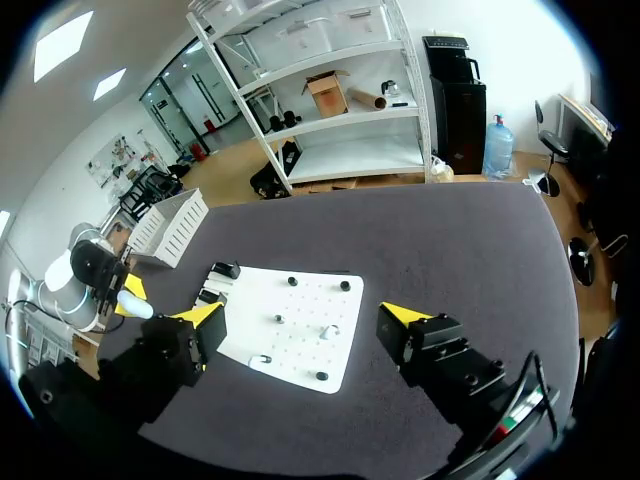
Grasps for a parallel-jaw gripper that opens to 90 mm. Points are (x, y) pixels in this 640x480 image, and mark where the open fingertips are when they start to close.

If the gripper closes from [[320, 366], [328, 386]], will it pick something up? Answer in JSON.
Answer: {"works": true}

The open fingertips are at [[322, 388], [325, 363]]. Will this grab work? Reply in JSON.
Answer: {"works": true}

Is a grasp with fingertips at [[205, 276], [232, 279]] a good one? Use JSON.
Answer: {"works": false, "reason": "finger_hits_object"}

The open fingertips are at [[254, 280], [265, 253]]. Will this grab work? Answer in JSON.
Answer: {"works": false, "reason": "misses"}

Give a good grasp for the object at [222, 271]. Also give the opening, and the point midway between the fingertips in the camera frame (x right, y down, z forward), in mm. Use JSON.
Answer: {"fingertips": [[223, 288], [237, 257]], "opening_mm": 67, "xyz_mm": [-140, 72, 364]}

